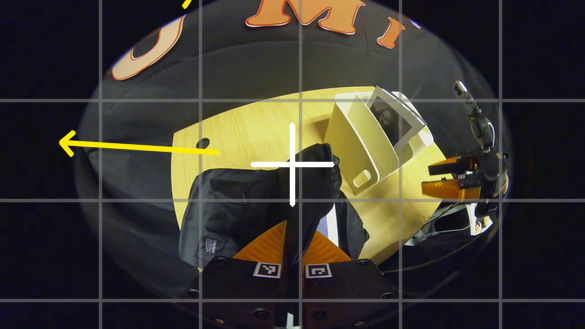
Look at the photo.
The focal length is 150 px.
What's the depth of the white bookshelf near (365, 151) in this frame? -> 27.2 centimetres
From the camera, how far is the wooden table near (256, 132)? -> 47.0 centimetres
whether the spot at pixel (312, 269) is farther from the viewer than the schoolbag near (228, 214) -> no
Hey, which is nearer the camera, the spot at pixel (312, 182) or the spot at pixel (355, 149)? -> the spot at pixel (312, 182)
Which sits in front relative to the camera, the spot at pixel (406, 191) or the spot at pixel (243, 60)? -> the spot at pixel (243, 60)
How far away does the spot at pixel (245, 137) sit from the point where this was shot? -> 46.0 centimetres
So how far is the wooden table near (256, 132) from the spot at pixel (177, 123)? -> 34.4 centimetres
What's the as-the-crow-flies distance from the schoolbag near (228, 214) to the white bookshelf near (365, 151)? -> 33.8 centimetres
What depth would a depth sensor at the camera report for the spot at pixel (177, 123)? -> 42.4 centimetres
